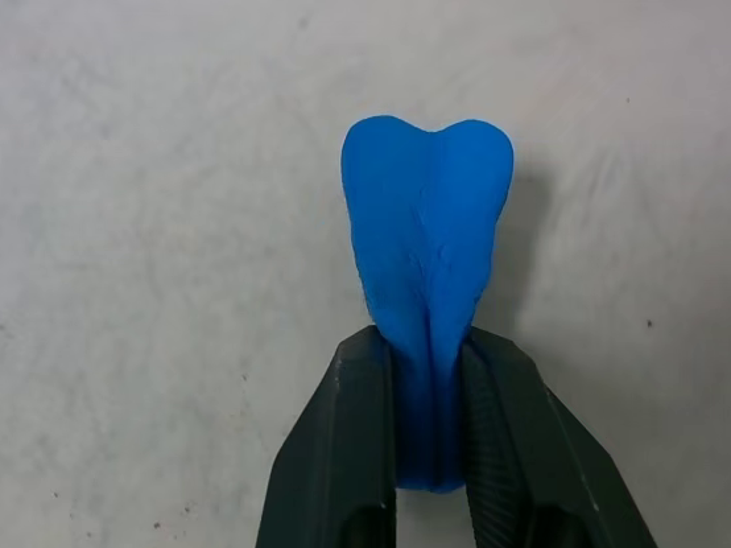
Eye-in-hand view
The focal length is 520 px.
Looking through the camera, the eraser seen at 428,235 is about 9 cm away.
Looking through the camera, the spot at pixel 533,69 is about 13 cm away.
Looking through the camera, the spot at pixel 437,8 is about 14 cm away.
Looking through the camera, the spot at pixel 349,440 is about 6 cm away.
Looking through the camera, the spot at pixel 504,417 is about 7 cm away.
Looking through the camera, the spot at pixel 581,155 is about 12 cm away.
